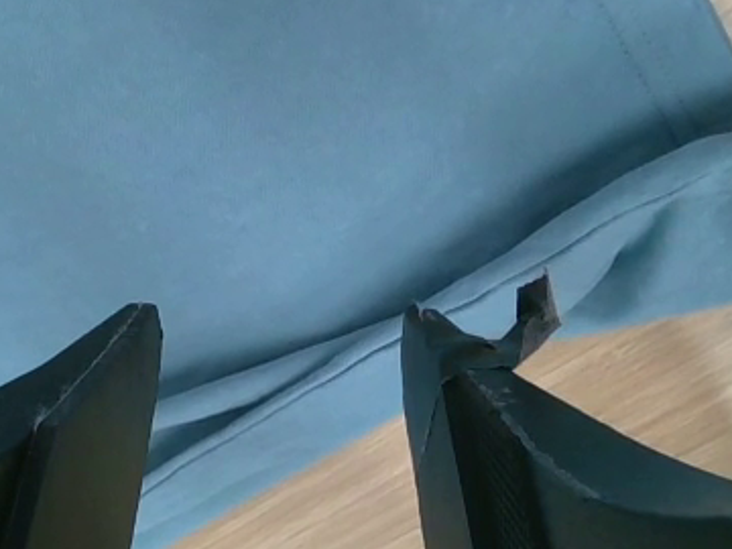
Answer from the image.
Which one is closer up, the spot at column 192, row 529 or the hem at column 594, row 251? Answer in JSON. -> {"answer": "hem at column 594, row 251"}
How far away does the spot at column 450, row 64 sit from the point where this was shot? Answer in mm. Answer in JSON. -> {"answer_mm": 239}
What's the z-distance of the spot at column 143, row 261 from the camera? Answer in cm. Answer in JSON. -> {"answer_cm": 28.1}
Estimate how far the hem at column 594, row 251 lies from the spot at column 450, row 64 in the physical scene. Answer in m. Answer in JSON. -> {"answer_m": 0.072}
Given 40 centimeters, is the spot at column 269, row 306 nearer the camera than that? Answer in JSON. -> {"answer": true}
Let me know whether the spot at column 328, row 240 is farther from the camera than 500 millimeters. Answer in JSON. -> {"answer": false}
